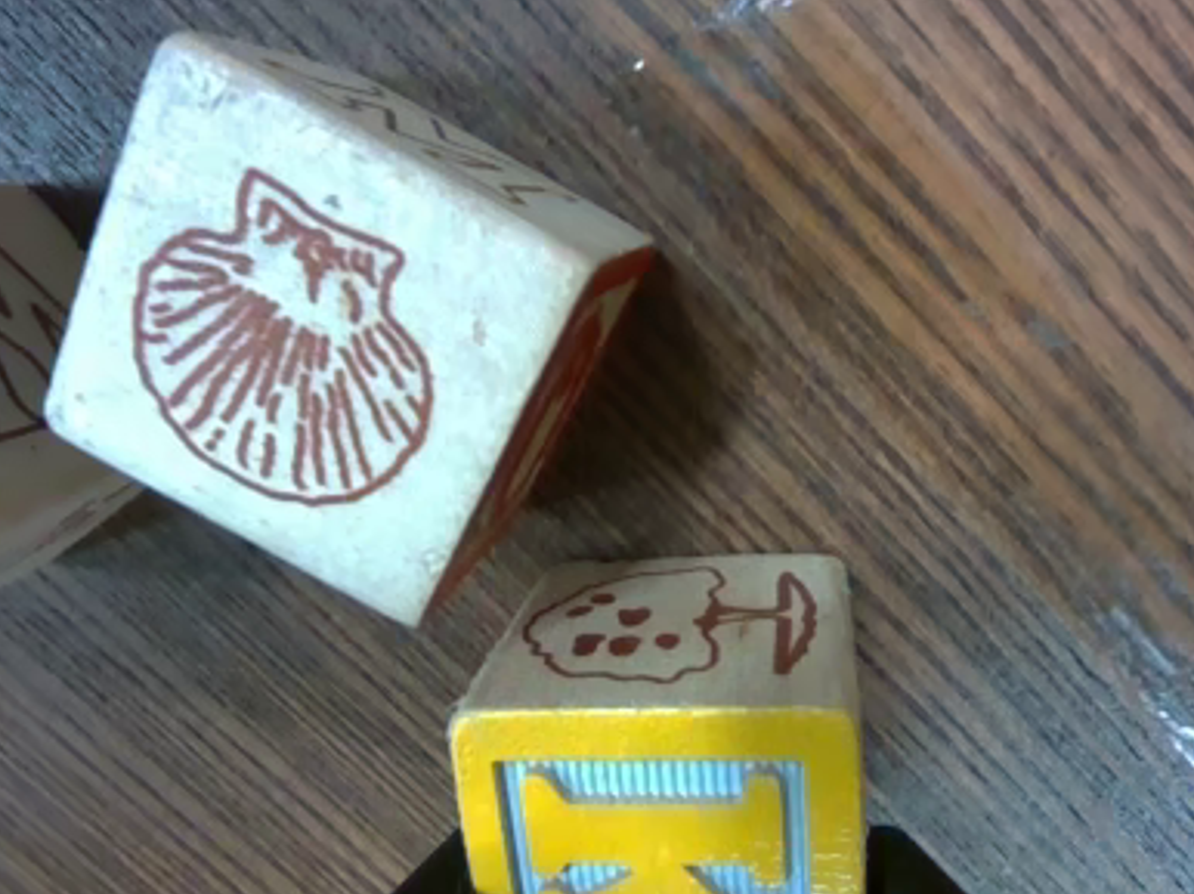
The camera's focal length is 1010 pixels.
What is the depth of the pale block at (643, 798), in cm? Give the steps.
Real span ≈ 2.9 cm
Edges: (459, 798), (861, 798)
Span in the image = 861 − 459 = 402 px
Distance = focal length × real span ÷ span in the image = 1010 × 2.9 ÷ 402 = 7.3 cm
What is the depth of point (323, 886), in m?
0.12
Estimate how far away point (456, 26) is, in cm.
8.7
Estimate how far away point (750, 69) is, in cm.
8.6
